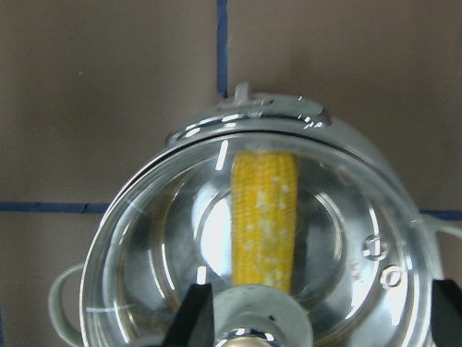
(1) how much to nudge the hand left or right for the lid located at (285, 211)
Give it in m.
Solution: left by 0.015 m
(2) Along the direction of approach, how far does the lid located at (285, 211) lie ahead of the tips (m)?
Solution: 0.166 m
